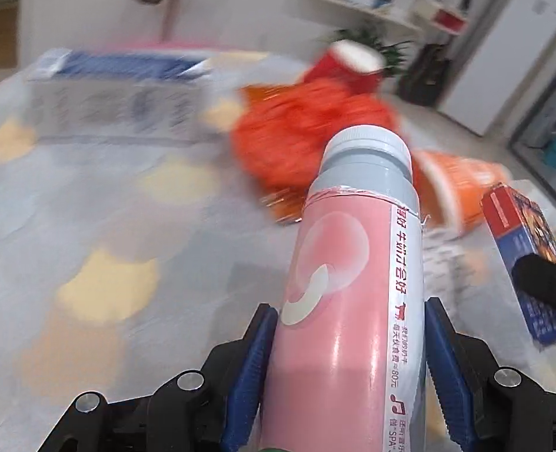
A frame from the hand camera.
Q: Measure the straight-line distance from the pink bottle at pixel x=344, y=331 to the blue-and-white carton at pixel x=116, y=97. Use mm.
A: 215
Q: The tipped orange cup at pixel x=463, y=189 is how far from the camera in mm?
A: 266
Q: Looking at this photo, is the blue-and-white carton at pixel x=116, y=97 or the pink bottle at pixel x=344, y=331 farther from where the picture was taken?
A: blue-and-white carton
Q: The spot at x=545, y=175 and the card box at pixel x=516, y=233: which one is nearer to the camera?
A: card box at pixel x=516, y=233
Q: Looking at this photo, what's the depth of the red cup at pixel x=351, y=64 in mm?
A: 293
